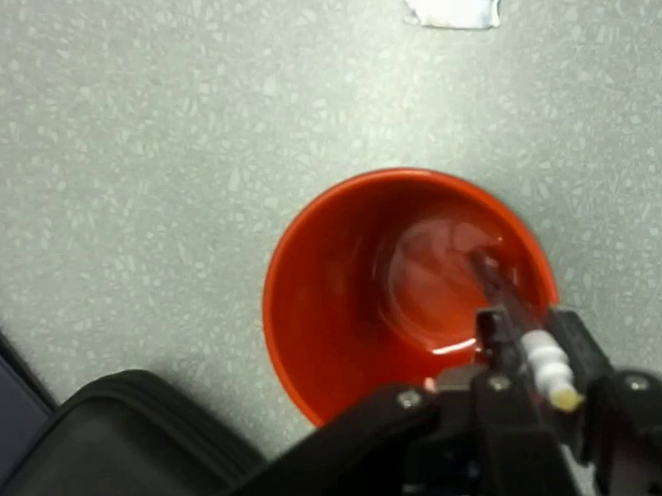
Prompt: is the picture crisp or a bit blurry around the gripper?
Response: it's a bit blurry around the gripper.

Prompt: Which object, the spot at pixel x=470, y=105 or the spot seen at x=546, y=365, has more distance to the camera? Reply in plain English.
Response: As for the spot at pixel x=470, y=105 and the spot seen at x=546, y=365, the farther away is the spot at pixel x=470, y=105.

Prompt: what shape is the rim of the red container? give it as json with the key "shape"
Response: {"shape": "round"}

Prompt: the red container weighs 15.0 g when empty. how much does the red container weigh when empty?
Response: 15.0 g

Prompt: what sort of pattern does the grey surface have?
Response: small pale speckles

